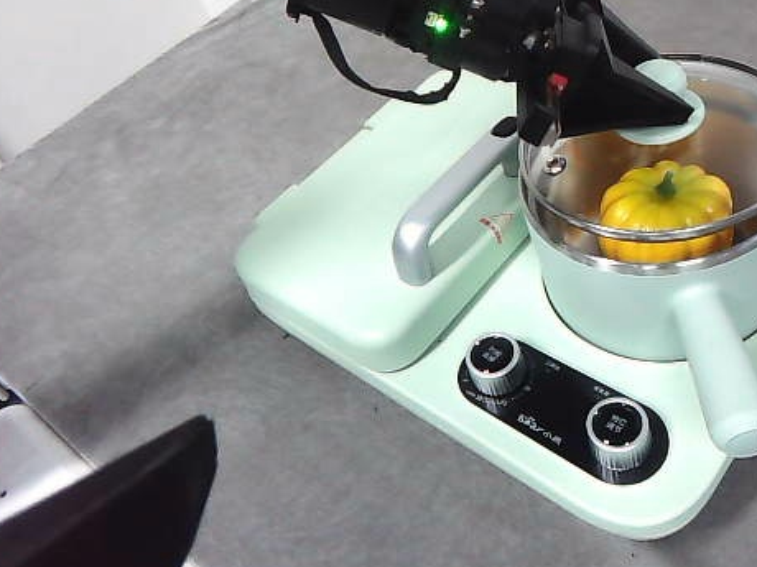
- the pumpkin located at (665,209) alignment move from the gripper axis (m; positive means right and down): 0.10, 0.06
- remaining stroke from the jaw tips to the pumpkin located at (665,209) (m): 0.32
